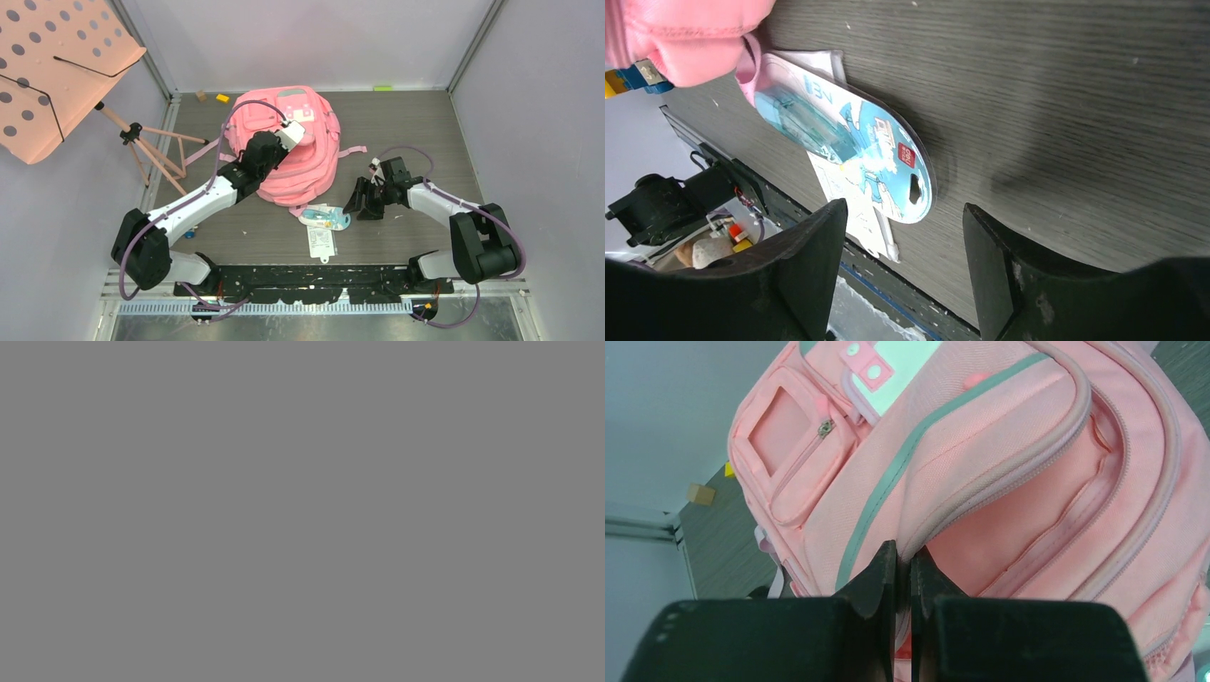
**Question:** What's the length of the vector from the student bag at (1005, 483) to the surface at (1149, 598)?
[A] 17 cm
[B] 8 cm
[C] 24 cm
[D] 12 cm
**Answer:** D

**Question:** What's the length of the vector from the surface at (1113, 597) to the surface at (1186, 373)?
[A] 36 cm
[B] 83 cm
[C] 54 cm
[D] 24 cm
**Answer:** D

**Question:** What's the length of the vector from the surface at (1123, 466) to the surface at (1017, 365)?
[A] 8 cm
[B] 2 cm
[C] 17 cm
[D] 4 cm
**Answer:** A

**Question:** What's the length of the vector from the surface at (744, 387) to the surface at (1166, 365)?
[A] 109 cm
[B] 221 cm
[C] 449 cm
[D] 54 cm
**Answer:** D

